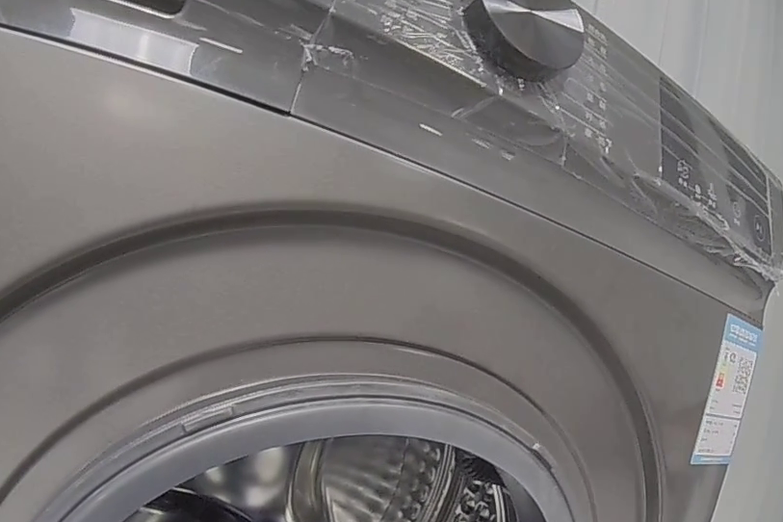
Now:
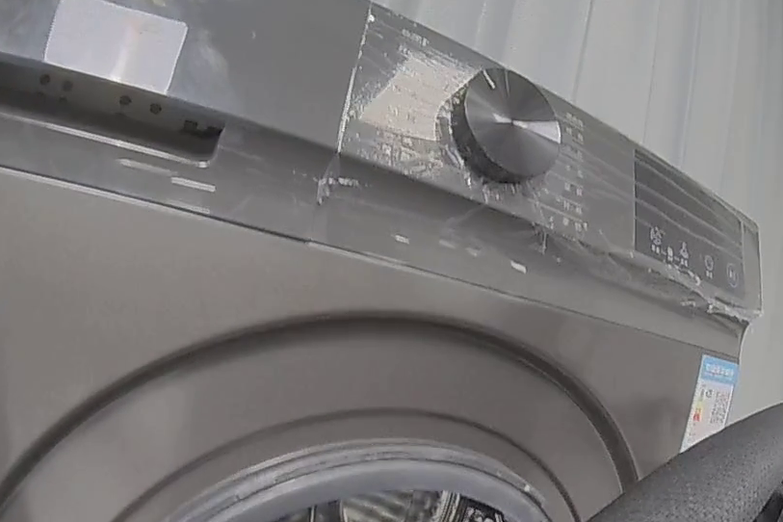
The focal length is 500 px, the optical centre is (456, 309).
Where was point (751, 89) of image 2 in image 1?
[757, 83]
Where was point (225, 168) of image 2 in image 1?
[201, 23]
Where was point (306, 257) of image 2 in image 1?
[288, 133]
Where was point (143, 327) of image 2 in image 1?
[87, 201]
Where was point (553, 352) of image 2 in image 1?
[570, 284]
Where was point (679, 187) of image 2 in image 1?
[703, 125]
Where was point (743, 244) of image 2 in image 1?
[769, 199]
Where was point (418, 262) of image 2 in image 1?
[419, 155]
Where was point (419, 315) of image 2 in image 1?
[418, 218]
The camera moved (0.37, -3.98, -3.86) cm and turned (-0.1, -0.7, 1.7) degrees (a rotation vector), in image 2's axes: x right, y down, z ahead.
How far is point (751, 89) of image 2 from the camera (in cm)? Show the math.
In image 1: (757, 83)
Lens distortion: too large to triangulate
Depth by eye ≈ 137.4 cm
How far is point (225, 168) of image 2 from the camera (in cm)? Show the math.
In image 1: (201, 23)
Lens distortion: too large to triangulate
Depth by eye ≈ 18.7 cm
